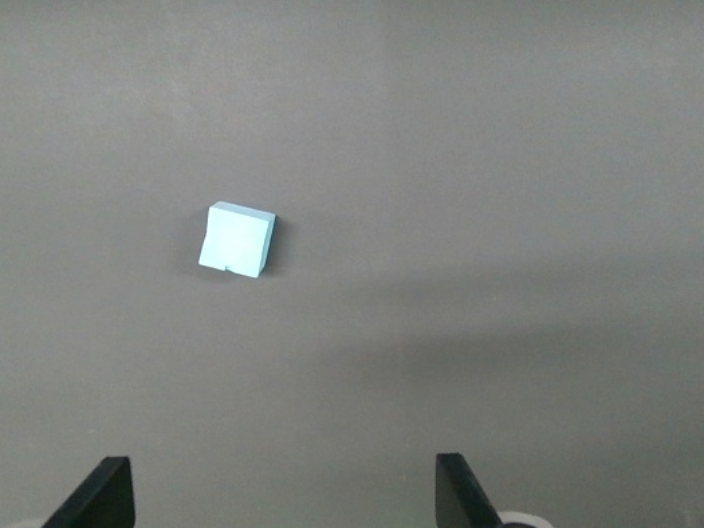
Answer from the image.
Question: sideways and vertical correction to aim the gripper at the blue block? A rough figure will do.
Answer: 3 inches to the left, then 3 inches up

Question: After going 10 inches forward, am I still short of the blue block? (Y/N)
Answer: Y

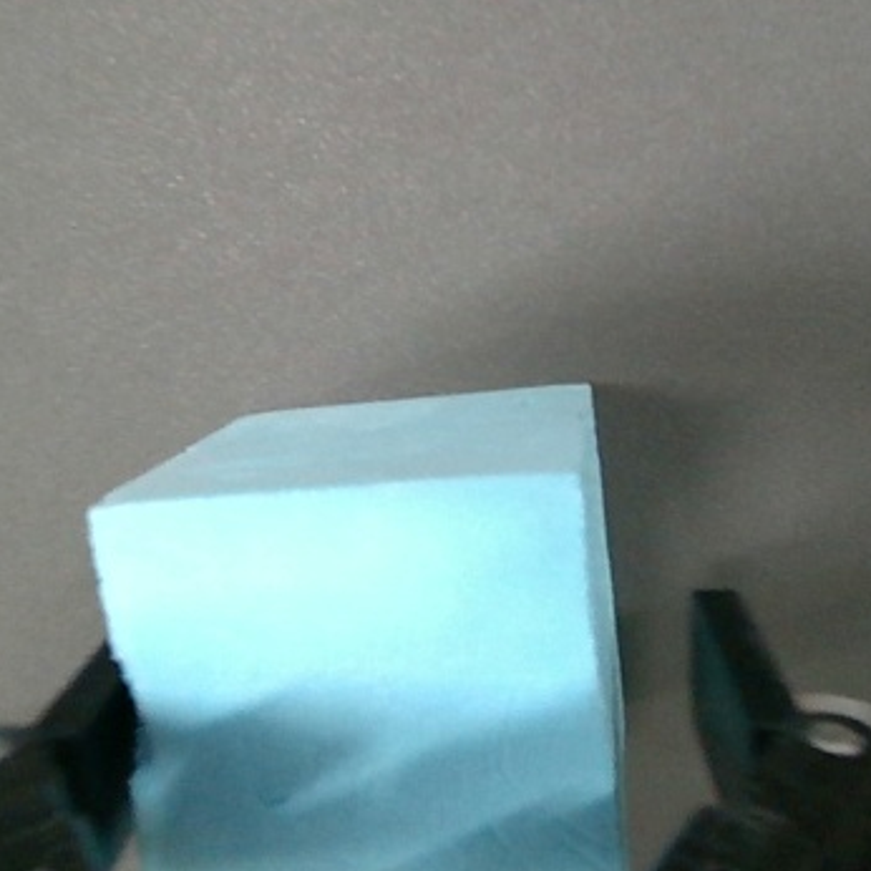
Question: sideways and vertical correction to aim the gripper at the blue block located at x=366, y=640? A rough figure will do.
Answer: 0 inches to the left, then 1 inch up

